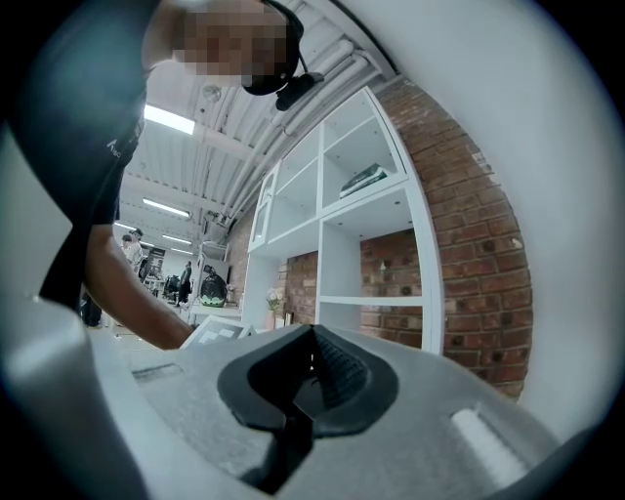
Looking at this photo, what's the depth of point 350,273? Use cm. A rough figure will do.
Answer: Estimated at 52 cm.
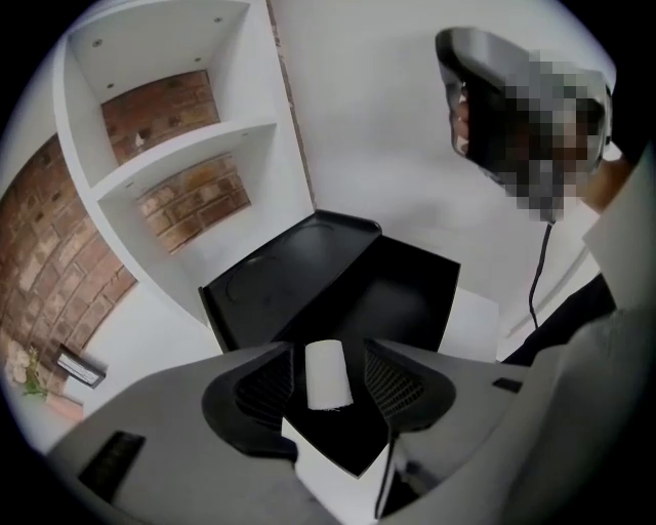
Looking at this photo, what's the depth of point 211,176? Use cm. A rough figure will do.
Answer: Estimated at 36 cm.
